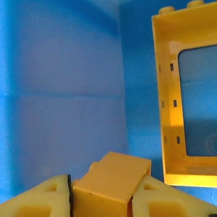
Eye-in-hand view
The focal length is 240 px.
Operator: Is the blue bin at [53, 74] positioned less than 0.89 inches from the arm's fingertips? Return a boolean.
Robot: False
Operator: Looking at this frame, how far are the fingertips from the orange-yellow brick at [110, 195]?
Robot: Around 0.8 inches.
